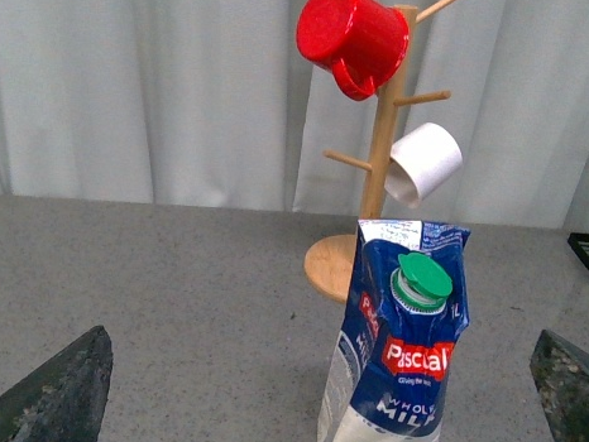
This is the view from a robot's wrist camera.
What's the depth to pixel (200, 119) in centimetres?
65.4 centimeters.
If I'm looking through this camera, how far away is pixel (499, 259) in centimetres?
65.6 centimeters.
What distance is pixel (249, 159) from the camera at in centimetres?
67.7 centimeters.
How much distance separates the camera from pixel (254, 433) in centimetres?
39.3 centimeters.
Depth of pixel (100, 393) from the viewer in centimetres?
9.1 centimeters.
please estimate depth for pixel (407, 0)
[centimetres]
60.0 centimeters.
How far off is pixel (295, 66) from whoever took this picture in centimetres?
62.8 centimeters.
